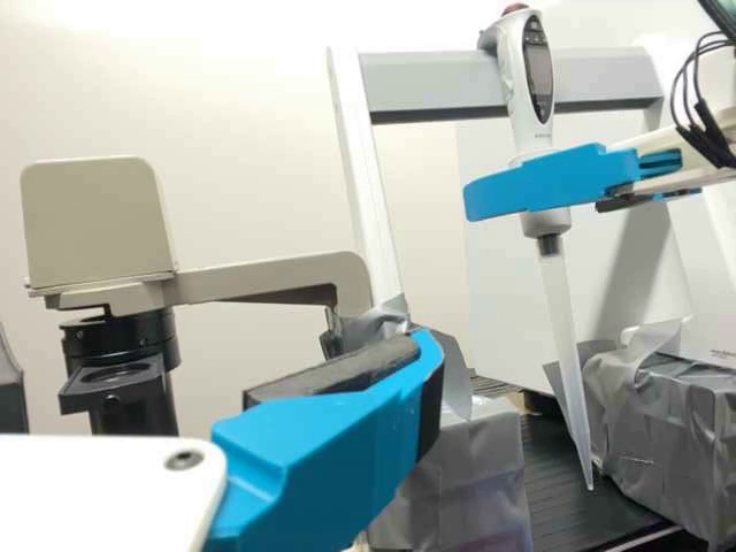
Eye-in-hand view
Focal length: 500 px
Of the spot at pixel (193, 67) and the spot at pixel (618, 106), the more remote from the camera is the spot at pixel (193, 67).
Of the spot at pixel (216, 388) and the pipette near (529, 104), the more remote from the camera is the spot at pixel (216, 388).
Of the spot at pixel (130, 96) and the spot at pixel (439, 240), the more remote from the camera is the spot at pixel (439, 240).
Looking through the camera, the spot at pixel (138, 92) is about 1062 mm away.
The depth of the spot at pixel (69, 53) is 1030 mm.
